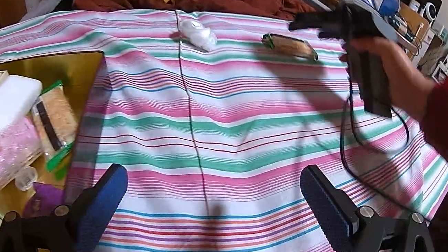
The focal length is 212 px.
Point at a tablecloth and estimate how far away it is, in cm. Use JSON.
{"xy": [214, 121], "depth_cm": 23.2}
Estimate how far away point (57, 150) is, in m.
0.159
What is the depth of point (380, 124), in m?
0.271
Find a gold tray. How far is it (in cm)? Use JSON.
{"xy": [42, 66], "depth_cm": 20.8}
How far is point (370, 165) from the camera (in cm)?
20.8
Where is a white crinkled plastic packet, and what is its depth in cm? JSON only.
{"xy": [198, 33], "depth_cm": 32.2}
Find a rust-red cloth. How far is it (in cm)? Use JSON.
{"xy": [214, 0], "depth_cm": 46.5}
